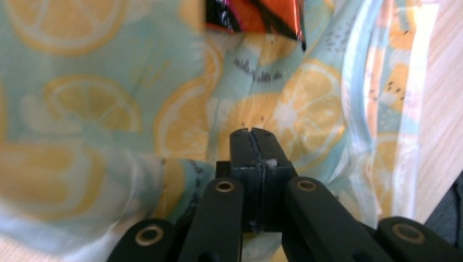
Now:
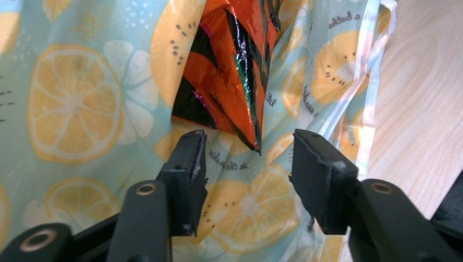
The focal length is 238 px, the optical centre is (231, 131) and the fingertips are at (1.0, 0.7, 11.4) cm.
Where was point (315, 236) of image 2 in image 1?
[370, 140]
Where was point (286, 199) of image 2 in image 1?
[329, 98]
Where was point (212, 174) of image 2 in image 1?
[242, 86]
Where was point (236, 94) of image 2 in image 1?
out of view
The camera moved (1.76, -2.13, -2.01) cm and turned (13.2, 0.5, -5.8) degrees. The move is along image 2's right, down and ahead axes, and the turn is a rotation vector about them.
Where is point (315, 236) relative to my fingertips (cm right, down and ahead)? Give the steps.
Match in image 1: (370, 140)
Lens distortion: small
Without the rotation = (370, 140) rotated by (-13.2, -0.5, 5.8) degrees = (369, 211)
Disparity in x = 369 − 315 = 54 px
Pixels from centre = 369 − 231 = 138 px
Depth = (focal length × move right − pixels from centre × move ahead) / disparity = (238 × 1.76 − 138 × (-2.01)) / 54 = (418.88 − (-277.38)) / 54 = 696.26 / 54 = 12.9 cm
Right of the camera = (x − centre x) × depth / focal length = (315 − 231) × 12.9 / 238 = 4.6 cm
Down from the camera = (y − centre y) × depth / focal length = (236 − 131) × 12.9 / 238 = 5.7 cm
Offset = (right, down, depth) − fingertips = (4.6, 5.7, 12.9) − (1.0, 0.7, 11.4) = (3.6, 5.0, 1.5) cm
Is that point where the fingertips would close? no
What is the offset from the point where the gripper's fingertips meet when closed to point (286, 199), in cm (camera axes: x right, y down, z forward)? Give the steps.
Match in image 1: (329, 98)
Lens distortion: small
Without the rotation = (329, 98) rotated by (-13.2, -0.5, 5.8) degrees = (327, 163)
Disparity in x = 327 − 286 = 41 px
Pixels from centre = 327 − 231 = 96 px
Depth = (focal length × move right − pixels from centre × move ahead) / disparity = (238 × 1.76 − 96 × (-2.01)) / 41 = (418.88 − (-192.96)) / 41 = 611.84 / 41 = 14.9 cm
Right of the camera = (x − centre x) × depth / focal length = (286 − 231) × 14.9 / 238 = 3.4 cm
Down from the camera = (y − centre y) × depth / focal length = (199 − 131) × 14.9 / 238 = 4.3 cm
Offset = (right, down, depth) − fingertips = (3.4, 4.3, 14.9) − (1.0, 0.7, 11.4) = (2.4, 3.6, 3.5) cm
Is that point where the fingertips would close? no
